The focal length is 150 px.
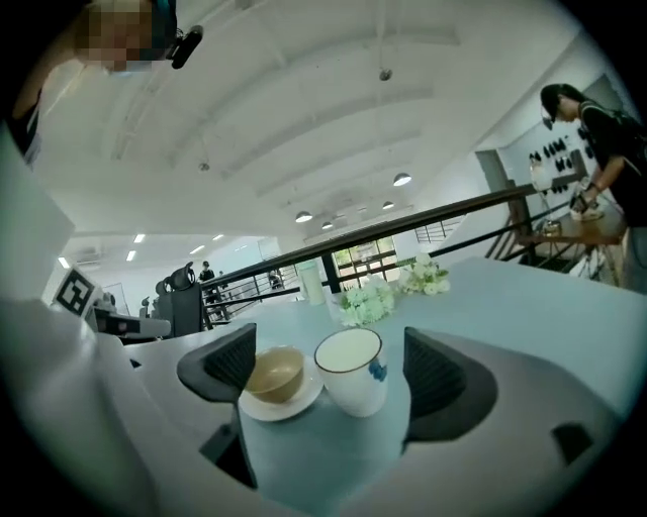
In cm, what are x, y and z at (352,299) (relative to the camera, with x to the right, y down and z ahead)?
(7.0, 11.7, 37.3)

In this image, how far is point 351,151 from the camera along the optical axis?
12.234 ft

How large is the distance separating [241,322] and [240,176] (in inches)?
166.74

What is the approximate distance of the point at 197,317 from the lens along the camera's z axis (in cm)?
71.2

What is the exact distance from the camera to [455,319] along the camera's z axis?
23.7 centimetres

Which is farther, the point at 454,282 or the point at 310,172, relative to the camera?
the point at 310,172

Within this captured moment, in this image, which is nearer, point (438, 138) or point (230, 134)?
point (230, 134)

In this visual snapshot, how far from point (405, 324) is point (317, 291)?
15.23 inches

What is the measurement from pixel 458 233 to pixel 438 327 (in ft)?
7.87

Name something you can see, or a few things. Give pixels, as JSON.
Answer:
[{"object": "mug", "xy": [353, 373]}]

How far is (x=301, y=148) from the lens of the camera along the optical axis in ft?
10.86

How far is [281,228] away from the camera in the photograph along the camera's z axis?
6.20m

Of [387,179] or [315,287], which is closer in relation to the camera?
[315,287]

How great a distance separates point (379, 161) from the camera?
4.22 metres

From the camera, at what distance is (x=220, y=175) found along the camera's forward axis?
126.79 inches

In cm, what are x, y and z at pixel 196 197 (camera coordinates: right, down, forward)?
(-289.5, -126.8, 274.6)

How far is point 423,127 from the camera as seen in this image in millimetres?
2950

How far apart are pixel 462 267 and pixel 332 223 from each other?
6.88 meters
